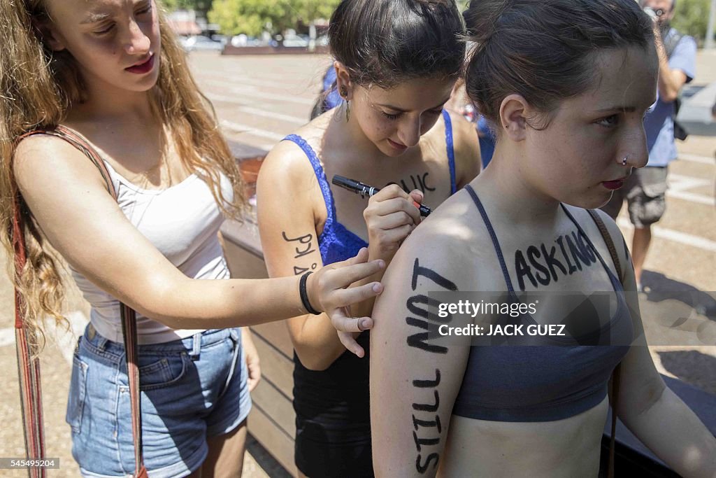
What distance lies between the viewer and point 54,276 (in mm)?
1697

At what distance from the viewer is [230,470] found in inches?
79.2

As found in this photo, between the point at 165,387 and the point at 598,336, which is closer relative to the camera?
the point at 598,336

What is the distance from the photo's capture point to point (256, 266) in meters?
2.84

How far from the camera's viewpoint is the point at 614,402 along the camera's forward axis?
5.04ft

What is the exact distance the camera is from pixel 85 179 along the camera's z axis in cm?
150

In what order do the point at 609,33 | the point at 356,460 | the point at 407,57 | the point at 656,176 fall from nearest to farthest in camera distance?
the point at 609,33 < the point at 407,57 < the point at 356,460 < the point at 656,176

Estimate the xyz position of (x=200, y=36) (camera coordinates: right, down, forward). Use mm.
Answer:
(-12351, -15884, 50906)

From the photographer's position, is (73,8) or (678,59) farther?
(678,59)

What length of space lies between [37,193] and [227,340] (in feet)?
2.25

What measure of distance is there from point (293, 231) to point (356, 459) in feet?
2.19

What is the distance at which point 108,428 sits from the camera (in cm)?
170

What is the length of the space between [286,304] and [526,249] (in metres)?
0.52

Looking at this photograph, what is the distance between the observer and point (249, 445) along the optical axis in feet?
11.0

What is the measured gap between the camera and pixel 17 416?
11.8ft

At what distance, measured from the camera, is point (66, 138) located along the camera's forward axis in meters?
1.55

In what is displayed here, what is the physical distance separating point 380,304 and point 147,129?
99 cm

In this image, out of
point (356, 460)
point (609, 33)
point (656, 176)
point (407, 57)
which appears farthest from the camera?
point (656, 176)

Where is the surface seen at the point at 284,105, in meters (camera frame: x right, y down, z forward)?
(-1.60, -2.90, 14.11)

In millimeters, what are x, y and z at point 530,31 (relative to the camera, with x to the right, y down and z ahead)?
(331, -399, 1247)

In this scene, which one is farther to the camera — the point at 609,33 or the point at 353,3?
the point at 353,3

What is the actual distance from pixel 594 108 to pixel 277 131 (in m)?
9.67

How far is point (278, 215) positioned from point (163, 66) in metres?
0.70
